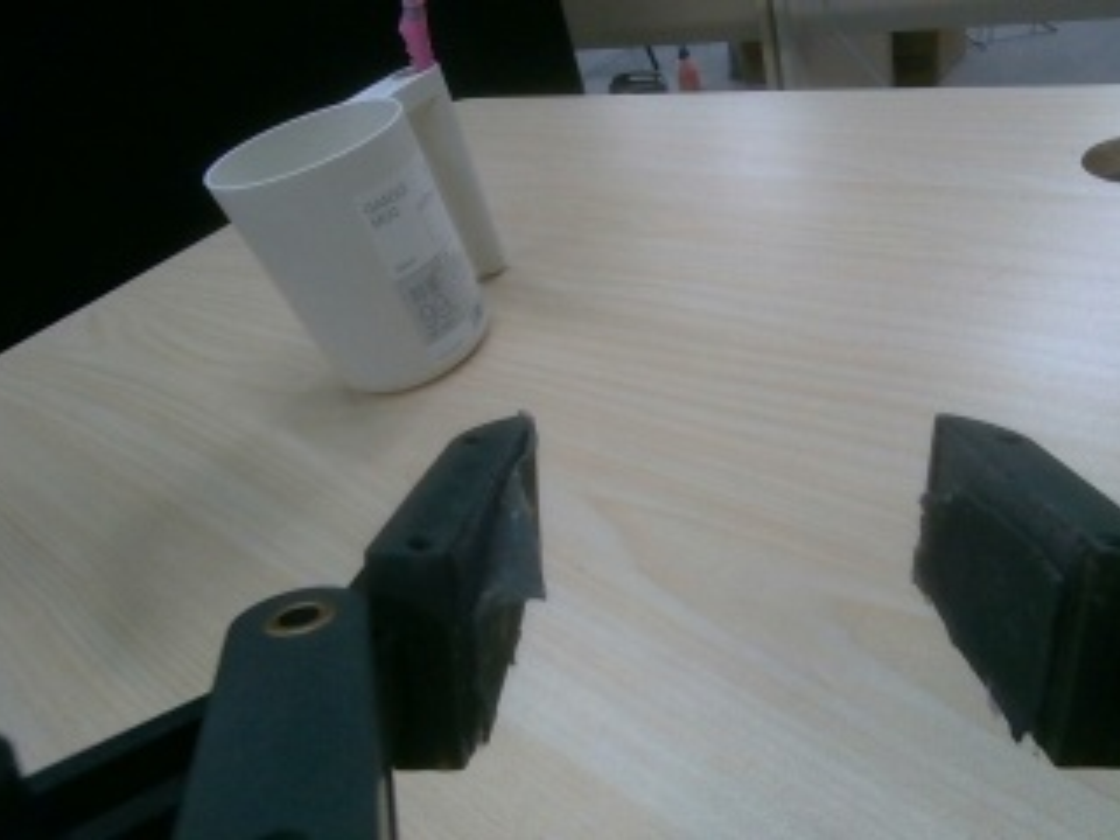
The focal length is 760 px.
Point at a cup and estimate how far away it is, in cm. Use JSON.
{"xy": [323, 187], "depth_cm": 25.6}
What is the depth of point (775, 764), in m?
0.17
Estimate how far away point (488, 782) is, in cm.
17.9
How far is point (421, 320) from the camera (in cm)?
29.8
